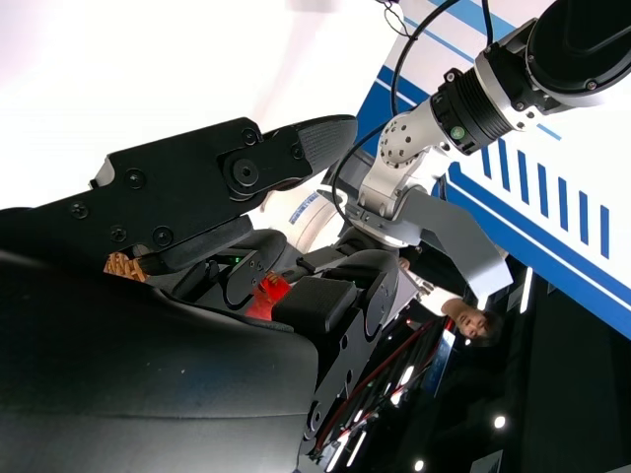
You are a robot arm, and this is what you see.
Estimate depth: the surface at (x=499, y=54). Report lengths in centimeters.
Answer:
29.6 cm
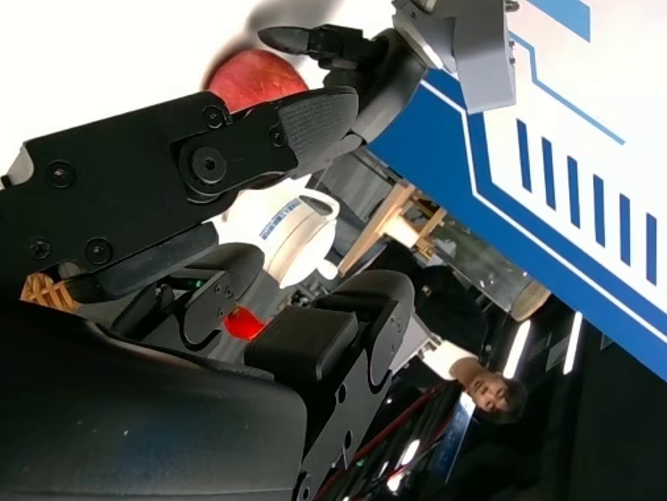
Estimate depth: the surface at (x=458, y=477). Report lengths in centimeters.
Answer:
346.2 cm
